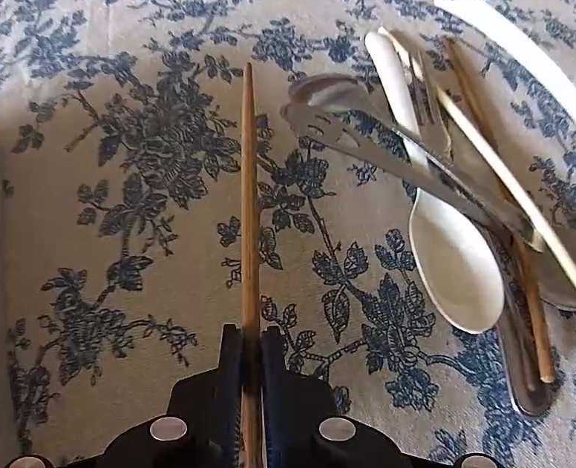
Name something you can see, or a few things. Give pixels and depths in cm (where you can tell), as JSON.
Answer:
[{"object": "large white spoon", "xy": [558, 81], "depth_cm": 16.5}, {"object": "brown wooden chopstick", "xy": [249, 197]}, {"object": "smaller white spoon", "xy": [446, 242], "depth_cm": 18.0}]

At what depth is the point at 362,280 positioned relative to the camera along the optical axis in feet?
0.562

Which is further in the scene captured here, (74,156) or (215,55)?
(215,55)

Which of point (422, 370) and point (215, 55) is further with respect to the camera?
point (215, 55)

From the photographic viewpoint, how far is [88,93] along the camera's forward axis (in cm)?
21.1

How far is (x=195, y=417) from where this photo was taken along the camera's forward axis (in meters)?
0.084

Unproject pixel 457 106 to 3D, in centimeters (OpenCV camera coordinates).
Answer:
(9.1, -6.7, 22.6)

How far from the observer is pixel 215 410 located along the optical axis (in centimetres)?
8.6

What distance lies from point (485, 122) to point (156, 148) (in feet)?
0.545

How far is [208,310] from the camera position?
0.527 feet

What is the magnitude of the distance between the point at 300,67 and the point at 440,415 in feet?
0.590

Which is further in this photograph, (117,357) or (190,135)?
(190,135)

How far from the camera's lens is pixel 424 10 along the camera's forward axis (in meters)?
0.273

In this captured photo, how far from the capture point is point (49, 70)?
22.0 cm

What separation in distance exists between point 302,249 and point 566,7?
349 millimetres

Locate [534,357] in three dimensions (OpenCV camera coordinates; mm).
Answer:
(98, 49, 157)

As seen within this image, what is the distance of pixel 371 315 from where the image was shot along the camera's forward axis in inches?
6.47

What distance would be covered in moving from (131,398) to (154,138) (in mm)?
115
